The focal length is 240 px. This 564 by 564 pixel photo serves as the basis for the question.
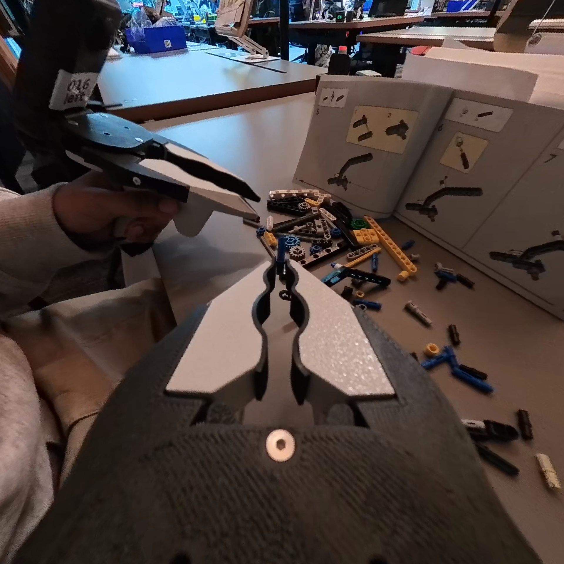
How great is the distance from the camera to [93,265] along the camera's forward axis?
129.2 cm

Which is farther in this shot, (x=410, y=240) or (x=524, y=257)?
(x=410, y=240)

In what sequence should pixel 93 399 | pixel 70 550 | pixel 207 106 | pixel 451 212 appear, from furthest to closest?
pixel 207 106, pixel 451 212, pixel 93 399, pixel 70 550

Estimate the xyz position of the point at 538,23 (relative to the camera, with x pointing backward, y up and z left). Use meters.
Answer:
(-0.287, 0.313, -0.311)

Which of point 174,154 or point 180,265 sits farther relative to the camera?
point 180,265

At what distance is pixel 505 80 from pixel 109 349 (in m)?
0.409

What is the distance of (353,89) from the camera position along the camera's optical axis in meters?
0.272

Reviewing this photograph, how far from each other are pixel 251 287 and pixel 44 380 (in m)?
0.224

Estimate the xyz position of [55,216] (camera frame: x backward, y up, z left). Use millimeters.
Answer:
(-206, 57, 198)

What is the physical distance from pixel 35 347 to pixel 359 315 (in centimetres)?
29.7

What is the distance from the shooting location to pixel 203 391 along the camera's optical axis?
64 mm

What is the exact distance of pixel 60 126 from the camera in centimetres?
17.1

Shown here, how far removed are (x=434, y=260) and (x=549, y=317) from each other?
3.82 inches

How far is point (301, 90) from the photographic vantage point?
76.2 cm

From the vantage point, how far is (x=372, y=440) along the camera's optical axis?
51mm

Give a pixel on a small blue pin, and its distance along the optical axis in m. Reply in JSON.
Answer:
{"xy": [281, 248], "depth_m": 0.148}

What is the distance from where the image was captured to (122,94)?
27.09 inches

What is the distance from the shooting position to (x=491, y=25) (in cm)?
232.4
